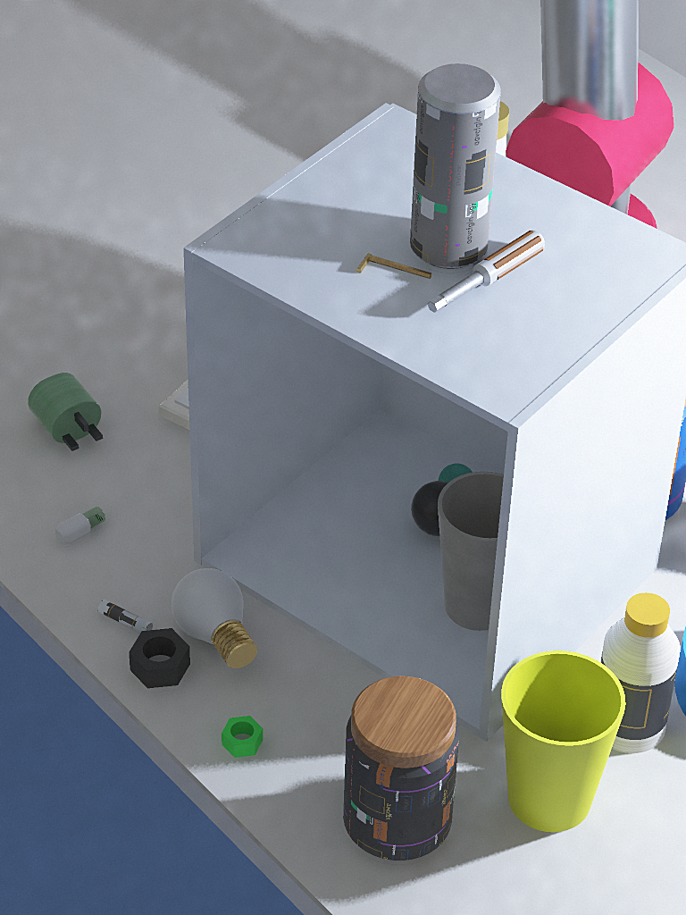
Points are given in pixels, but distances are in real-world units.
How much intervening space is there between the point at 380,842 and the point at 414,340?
0.341 m

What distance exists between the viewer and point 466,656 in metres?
1.683

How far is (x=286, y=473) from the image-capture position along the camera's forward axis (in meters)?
1.797

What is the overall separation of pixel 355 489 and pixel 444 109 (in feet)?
1.449

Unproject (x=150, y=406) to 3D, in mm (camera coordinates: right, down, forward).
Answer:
(-159, -42, 1884)

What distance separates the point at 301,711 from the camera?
1651 mm

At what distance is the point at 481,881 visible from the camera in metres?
1.547

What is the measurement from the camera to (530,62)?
89.02 inches

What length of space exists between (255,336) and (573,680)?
34.2cm

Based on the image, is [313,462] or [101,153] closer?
[313,462]

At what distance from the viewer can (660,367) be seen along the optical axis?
1572 millimetres

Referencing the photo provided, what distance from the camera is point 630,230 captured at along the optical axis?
5.153 feet

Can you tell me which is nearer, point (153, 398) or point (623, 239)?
point (623, 239)

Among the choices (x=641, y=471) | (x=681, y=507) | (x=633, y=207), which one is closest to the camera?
(x=641, y=471)

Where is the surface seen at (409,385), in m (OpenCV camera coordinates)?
(0.054, -0.058, 1.836)

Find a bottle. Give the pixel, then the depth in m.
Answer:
(643, 670), 1.570 m

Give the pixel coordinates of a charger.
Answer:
(65, 409)

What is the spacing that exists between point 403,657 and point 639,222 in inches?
14.32

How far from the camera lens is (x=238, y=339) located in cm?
164.4
